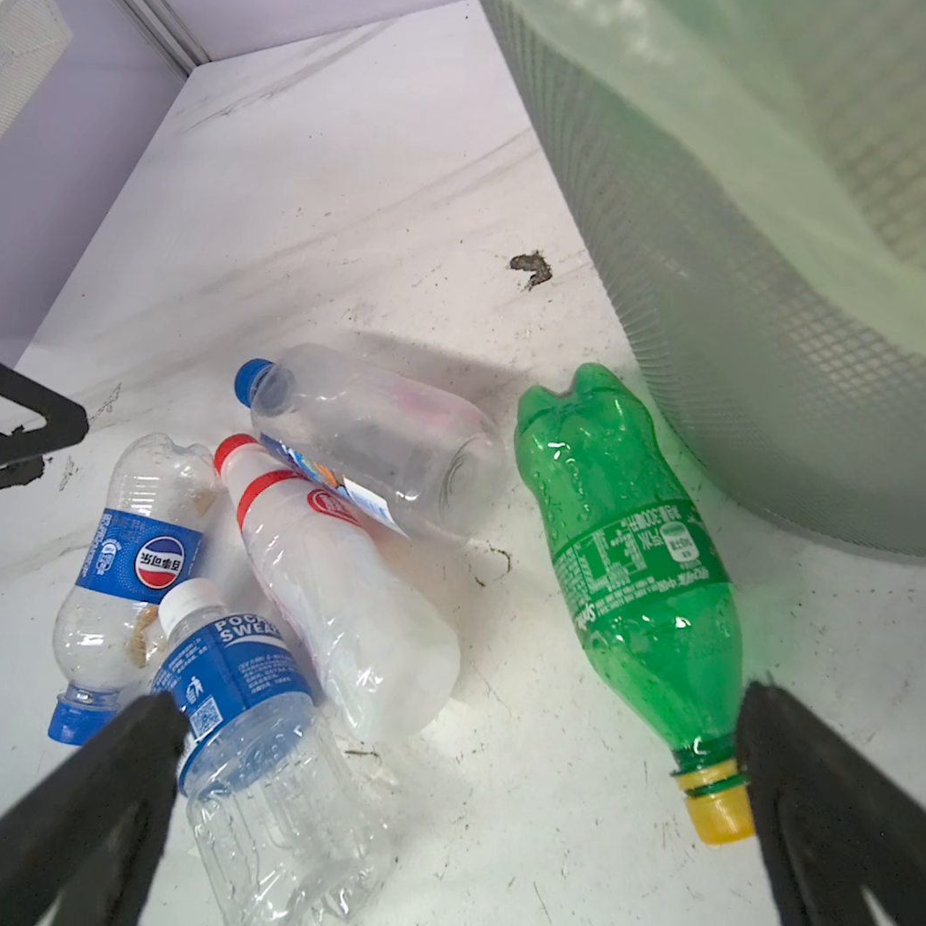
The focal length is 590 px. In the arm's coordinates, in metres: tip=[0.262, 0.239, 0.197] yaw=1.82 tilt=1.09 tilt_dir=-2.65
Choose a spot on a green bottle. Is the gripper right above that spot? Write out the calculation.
Green bottle: at (633, 567)
Going straight down, the gripper lands at: (649, 765)
Offset right in the image ≈ 0.014 m, after correcting for the viewing angle (in raw pixels, the point is left of the landing spot)
Offset up in the image ≈ 0.054 m
Image right, in the arm's axes = (cos(yaw), sin(yaw)) = (cos(1.82), sin(1.82)) = (-0.247, 0.969)
Image up, in the arm's axes = (-sin(yaw), cos(yaw)) = (-0.969, -0.247)
Move = offset right * image right + offset up * image up = 0.014 * (-0.247, 0.969) + 0.054 * (-0.969, -0.247) = (-0.056, 0.000) m
Target = tip + move = (0.262, 0.239) + (-0.056, 0.000) = (0.206, 0.239) m
Length of the move = sqrt((-0.056)^2 + 0.000^2) = 0.056 m
Lined up (within 0.02 m)? 0.056 >= 0.02, so no
